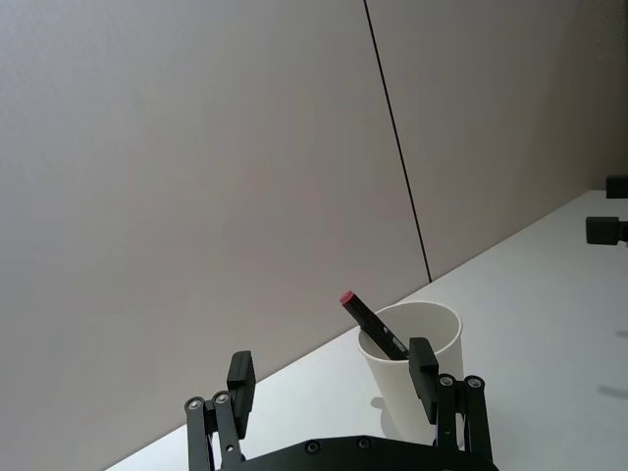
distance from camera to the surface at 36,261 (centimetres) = 37.3
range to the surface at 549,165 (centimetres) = 69.6
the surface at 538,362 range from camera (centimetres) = 40.0
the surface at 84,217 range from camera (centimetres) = 38.7
